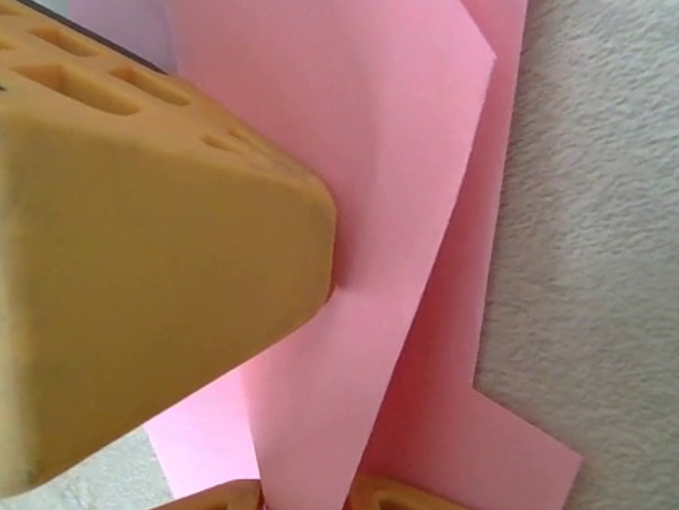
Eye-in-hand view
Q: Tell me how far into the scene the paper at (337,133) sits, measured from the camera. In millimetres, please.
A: 80 millimetres
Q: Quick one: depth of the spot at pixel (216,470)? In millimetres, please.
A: 113 millimetres
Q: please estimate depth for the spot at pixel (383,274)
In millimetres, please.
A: 77 millimetres
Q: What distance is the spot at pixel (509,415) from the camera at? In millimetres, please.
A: 76 millimetres
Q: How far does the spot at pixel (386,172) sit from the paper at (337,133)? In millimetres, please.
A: 9 millimetres
